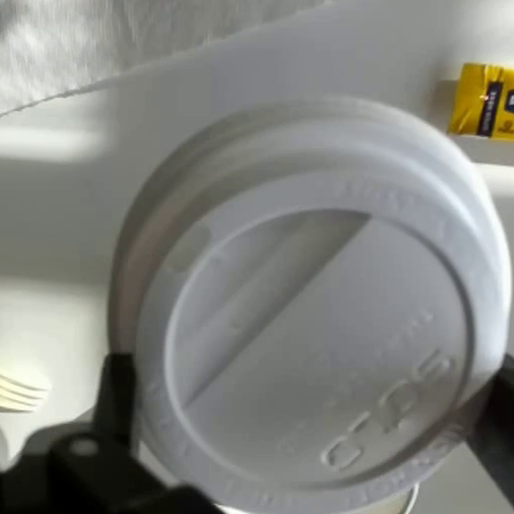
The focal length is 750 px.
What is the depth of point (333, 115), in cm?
14.5
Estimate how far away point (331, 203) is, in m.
0.137
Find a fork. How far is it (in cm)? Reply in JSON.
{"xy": [13, 395], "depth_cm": 43.1}
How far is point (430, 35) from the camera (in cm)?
30.3
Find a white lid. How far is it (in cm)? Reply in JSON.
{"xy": [311, 281], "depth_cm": 14.5}
